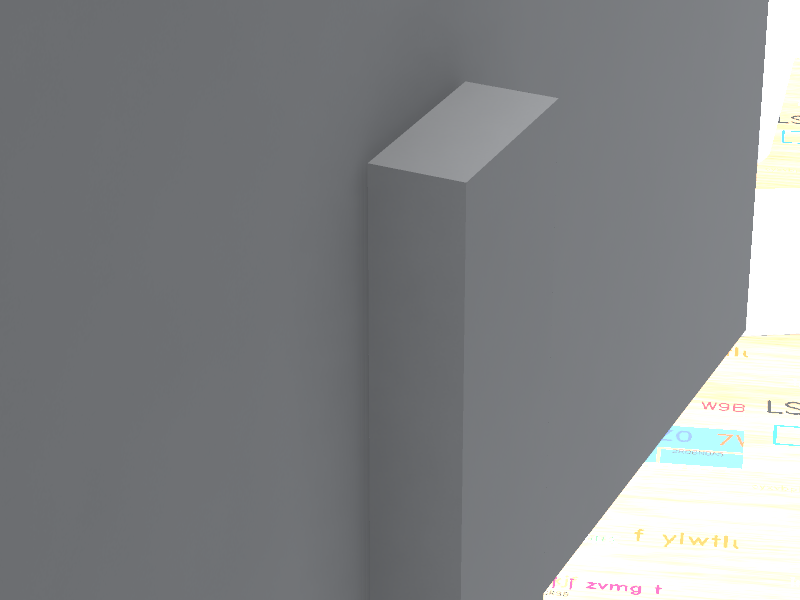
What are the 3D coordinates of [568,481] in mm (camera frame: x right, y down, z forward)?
(51, 55, 780)

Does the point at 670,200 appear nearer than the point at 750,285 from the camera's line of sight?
Yes

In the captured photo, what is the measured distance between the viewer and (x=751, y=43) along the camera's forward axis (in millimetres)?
866

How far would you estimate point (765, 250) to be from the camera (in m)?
1.122

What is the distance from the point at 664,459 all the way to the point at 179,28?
1.812 ft

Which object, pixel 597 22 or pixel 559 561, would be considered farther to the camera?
pixel 559 561

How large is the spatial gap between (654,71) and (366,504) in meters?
0.202

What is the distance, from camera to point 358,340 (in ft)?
2.013

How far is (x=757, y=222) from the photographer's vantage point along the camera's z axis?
1.147 m

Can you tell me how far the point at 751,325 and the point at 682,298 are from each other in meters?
0.267

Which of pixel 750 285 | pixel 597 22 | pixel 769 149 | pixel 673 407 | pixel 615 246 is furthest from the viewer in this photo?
pixel 769 149

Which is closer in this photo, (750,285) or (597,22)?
(597,22)

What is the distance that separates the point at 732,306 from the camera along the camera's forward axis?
90.9 cm

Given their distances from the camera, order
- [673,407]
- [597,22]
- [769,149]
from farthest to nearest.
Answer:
[769,149], [673,407], [597,22]

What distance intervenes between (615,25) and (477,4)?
10.6 centimetres

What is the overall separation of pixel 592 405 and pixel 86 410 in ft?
1.021

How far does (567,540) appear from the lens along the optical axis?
79.1 centimetres

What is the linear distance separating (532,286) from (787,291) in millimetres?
486

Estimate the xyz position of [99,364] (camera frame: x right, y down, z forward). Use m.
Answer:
(-0.059, 0.013, 0.501)

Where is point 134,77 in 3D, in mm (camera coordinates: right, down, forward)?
(-51, -42, 491)

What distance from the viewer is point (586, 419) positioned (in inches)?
30.88

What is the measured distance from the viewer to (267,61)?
54.1cm

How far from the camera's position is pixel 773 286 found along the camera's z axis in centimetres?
110.4
